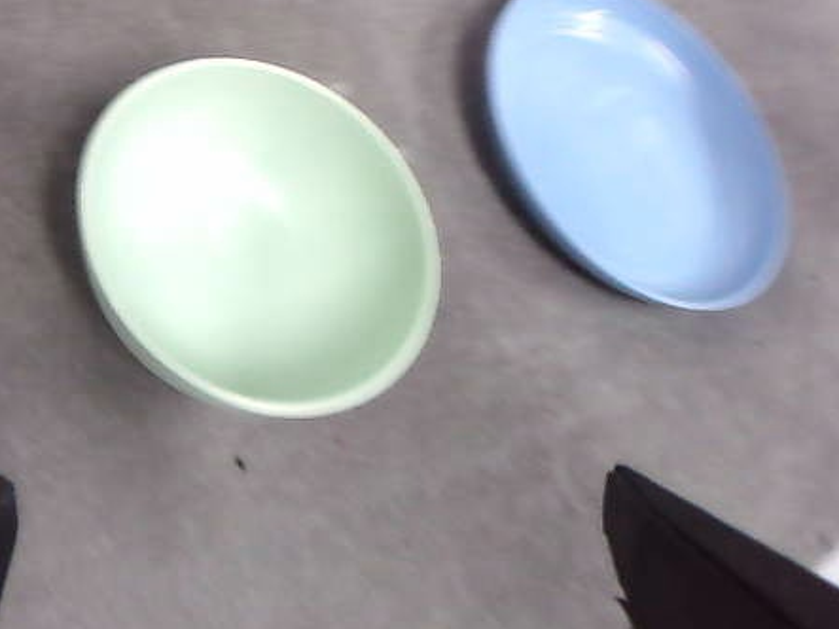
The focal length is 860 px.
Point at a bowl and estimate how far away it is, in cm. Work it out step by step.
Pixel: (260, 233)
Opposite edges: (75, 192), (439, 283)
Size in pixels = sqrt((439 - 75)**2 + (283 - 192)**2) = 375 px
Physical size ~ 14.2 cm
Depth = focal length * physical size / size in pixels = 860 * 14.2 / 375 = 32.6 cm
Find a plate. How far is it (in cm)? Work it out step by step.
Pixel: (635, 139)
Opposite edges: (498, 13), (770, 285)
Size in pixels = sqrt((770 - 498)**2 + (285 - 13)**2) = 385 px
Physical size ~ 21.0 cm
Depth = focal length * physical size / size in pixels = 860 * 21.0 / 385 = 46.9 cm
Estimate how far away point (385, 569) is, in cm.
33.9
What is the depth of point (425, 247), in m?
0.345
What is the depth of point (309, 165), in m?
0.355
